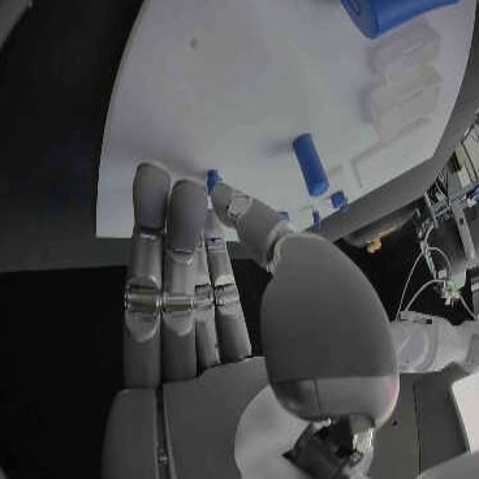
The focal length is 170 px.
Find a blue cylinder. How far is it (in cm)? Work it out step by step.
Pixel: (315, 180)
Endpoints: (300, 135), (320, 194)
Size in the image = √((320 - 300)² + (194 - 135)²) = 62 px
Actual size ≈ 4.3 cm
Depth = focal length × actual size / size in the image = 170 × 4.3 / 62 = 11.8 cm
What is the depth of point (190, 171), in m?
0.133
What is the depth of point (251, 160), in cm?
14.4
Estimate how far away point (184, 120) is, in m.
0.090
